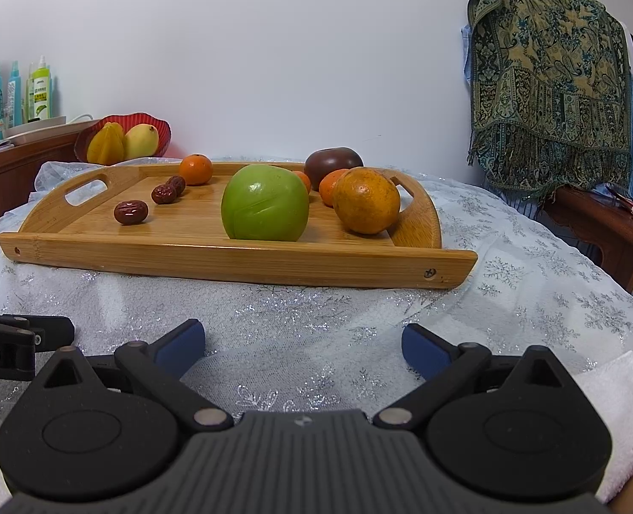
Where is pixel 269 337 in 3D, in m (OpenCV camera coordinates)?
(-0.024, 0.041, 0.158)

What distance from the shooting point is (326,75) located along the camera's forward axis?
0.64 metres

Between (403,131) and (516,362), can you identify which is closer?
(516,362)

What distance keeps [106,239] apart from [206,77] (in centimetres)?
62.0

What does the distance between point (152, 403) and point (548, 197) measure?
2.456ft

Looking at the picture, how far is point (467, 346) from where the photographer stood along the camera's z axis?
3.59 inches

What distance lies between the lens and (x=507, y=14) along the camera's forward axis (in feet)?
1.59

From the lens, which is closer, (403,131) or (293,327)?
(293,327)

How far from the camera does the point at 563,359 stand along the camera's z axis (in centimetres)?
14.0

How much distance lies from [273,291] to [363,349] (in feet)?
0.21

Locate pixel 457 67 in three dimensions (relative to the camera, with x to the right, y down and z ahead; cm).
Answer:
(34.8, -45.6, 61.5)

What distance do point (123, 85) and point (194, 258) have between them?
0.75m

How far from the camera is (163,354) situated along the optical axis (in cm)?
9.4

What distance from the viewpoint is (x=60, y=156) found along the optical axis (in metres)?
0.47

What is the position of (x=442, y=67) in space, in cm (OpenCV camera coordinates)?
(30.7, -45.1, 61.7)

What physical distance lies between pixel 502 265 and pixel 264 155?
610mm

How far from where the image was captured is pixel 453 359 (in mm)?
91

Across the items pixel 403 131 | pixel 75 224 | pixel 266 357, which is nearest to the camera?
pixel 266 357

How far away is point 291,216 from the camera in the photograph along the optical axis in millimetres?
191

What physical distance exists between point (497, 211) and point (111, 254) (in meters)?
0.47

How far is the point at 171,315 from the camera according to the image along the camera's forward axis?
0.17 meters

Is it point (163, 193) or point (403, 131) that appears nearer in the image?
point (163, 193)

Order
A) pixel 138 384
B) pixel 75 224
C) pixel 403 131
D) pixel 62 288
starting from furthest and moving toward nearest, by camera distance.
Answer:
pixel 403 131 → pixel 75 224 → pixel 62 288 → pixel 138 384
